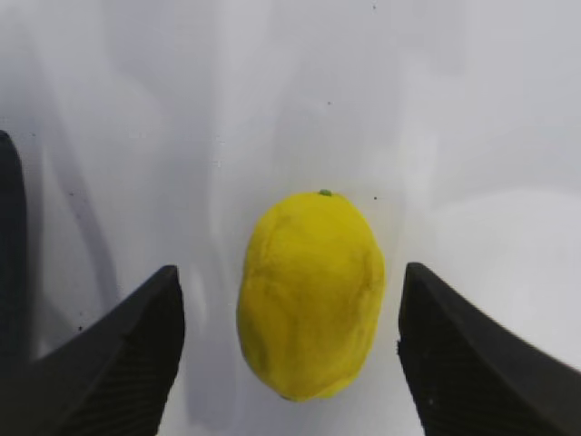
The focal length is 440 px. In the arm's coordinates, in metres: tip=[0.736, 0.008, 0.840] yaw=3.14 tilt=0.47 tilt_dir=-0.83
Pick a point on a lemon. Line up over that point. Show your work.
Lemon: at (310, 292)
Where the gripper would land: (296, 286)
Error right in the picture ≈ 0.004 m
Error up in the picture ≈ -0.002 m
Picture right, in the arm's axes = (cos(yaw), sin(yaw)) = (cos(3.14), sin(3.14)) = (-1.000, 0.002)
Picture up, in the arm's axes = (-sin(yaw), cos(yaw)) = (-0.002, -1.000)
Move = error right * picture right + error up * picture up = 0.004 * (-1.000, 0.002) + (-0.002) * (-0.002, -1.000) = (-0.004, 0.002) m
Goal = tip + move = (0.736, 0.008) + (-0.004, 0.002) = (0.732, 0.010) m
Length of the move = sqrt((-0.004)^2 + 0.002^2) = 0.004 m
Lined up before moving (within 0.02 m)? 0.004 < 0.02, so yes
